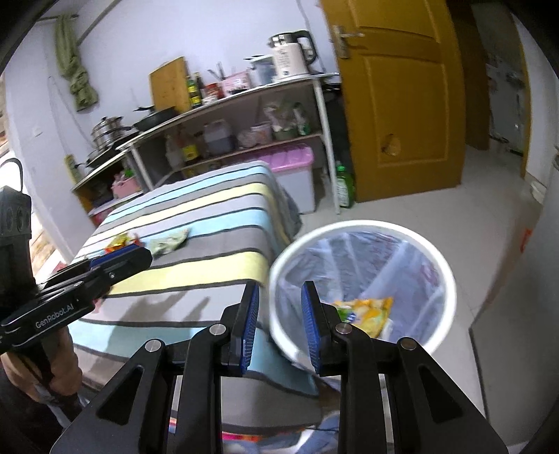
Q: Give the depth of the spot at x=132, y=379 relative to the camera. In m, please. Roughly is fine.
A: 0.05
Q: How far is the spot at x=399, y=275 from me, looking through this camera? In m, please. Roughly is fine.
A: 0.30
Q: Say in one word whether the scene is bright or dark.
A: Bright
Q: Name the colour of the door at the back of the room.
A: The door is a yellowish brown.
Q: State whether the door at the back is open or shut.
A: The door is open.
